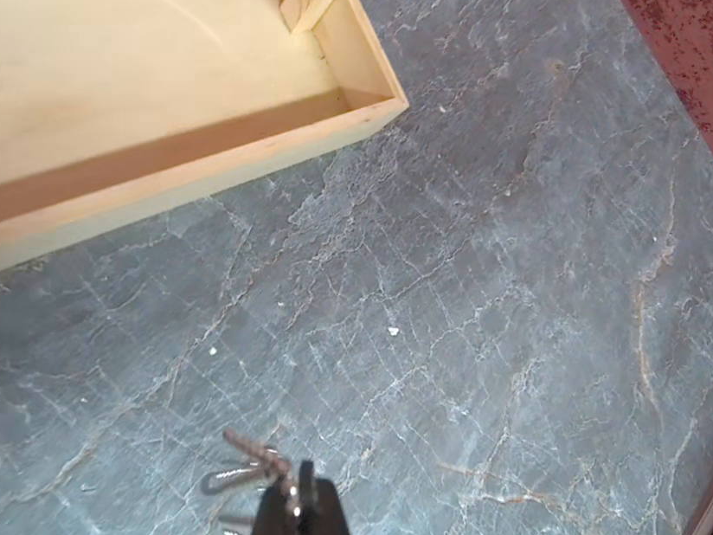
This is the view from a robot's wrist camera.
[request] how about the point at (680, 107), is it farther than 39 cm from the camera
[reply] yes
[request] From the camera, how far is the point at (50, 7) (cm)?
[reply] about 23.8 cm
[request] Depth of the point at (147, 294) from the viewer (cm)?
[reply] about 24.0 cm
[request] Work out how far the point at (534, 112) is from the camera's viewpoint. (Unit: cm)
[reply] about 41.3 cm
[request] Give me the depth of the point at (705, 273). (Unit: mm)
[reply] about 473 mm
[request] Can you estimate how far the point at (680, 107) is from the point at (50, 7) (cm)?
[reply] about 50.2 cm
